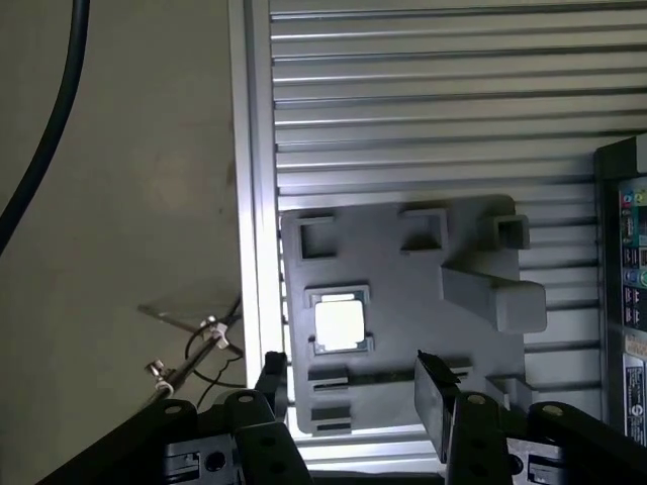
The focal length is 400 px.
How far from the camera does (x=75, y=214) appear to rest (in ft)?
4.115

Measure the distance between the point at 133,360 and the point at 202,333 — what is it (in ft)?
1.779

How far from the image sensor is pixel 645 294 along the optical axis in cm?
33.4

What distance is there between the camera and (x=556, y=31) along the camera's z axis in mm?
370

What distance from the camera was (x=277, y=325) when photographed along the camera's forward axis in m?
0.374

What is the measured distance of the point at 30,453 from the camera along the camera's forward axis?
1276mm

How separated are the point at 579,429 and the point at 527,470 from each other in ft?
0.052

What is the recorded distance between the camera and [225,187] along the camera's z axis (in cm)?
124.7

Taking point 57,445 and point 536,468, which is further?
point 57,445

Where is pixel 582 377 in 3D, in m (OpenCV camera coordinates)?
(0.249, 0.125, 0.377)

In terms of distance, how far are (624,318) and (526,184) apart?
150mm

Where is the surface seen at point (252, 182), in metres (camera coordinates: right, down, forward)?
(-0.066, -0.061, 0.373)

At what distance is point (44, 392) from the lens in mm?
1269

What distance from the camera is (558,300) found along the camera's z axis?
37.6 centimetres

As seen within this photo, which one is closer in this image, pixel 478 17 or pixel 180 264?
pixel 478 17

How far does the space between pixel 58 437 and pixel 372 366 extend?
4.510ft

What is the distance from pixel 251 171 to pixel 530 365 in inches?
12.70

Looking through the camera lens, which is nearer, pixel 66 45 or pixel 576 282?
pixel 576 282

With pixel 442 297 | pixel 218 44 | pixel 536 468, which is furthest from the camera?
pixel 218 44

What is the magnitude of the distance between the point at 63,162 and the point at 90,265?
34.0 centimetres

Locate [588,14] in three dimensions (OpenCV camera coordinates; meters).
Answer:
(0.251, -0.219, 0.371)

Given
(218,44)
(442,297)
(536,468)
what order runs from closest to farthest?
(536,468) < (442,297) < (218,44)

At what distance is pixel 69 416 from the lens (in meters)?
1.270
